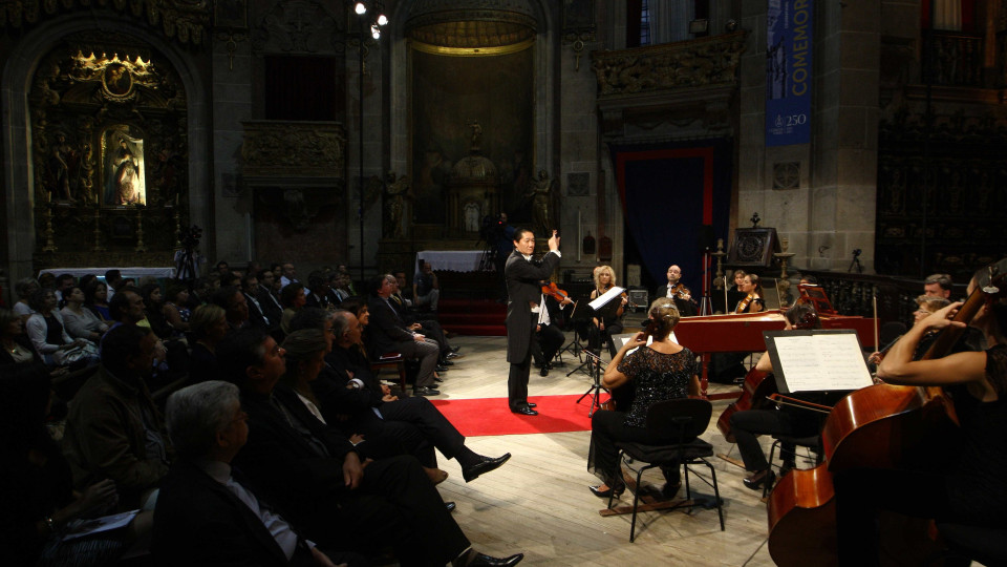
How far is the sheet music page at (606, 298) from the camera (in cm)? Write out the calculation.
Edges: (591, 308), (622, 287)
Actual size ≈ 36.9 cm
Size in pixels = sqrt((622 - 591)^2 + (308 - 287)^2) = 37 px
Focal length ≈ 670 px
Depth = focal length * actual size / size in pixels = 670 * 36.9 / 37 = 668.2 cm
